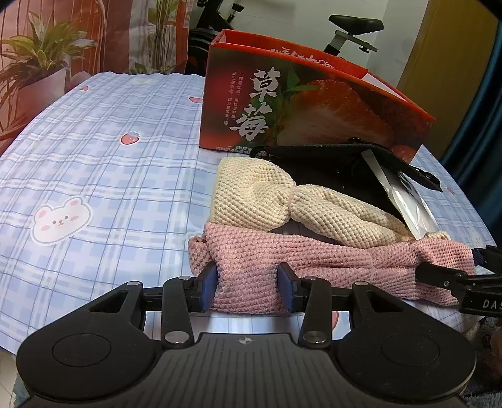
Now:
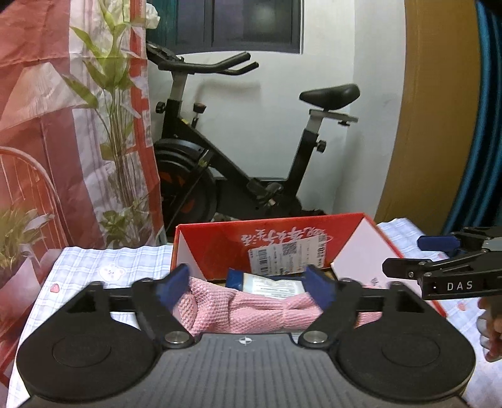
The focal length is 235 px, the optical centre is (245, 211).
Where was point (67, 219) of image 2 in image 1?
[105, 54]
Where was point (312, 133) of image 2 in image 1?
[335, 48]
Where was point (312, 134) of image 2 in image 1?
[335, 49]
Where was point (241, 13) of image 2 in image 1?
out of view
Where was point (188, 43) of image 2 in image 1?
out of view
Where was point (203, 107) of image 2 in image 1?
[241, 7]
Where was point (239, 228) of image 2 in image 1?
[269, 42]
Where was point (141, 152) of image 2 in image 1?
[178, 29]
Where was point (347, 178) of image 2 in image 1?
hidden
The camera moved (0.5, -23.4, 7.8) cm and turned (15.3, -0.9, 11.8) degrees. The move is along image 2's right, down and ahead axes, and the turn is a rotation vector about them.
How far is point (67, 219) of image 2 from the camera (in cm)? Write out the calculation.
In image 1: (105, 54)
Lens distortion: too large to triangulate
Depth by eye ≈ 46.3 cm
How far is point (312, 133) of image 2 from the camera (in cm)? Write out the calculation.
In image 1: (335, 48)
Lens distortion: too large to triangulate
Depth by eye ≈ 87.5 cm
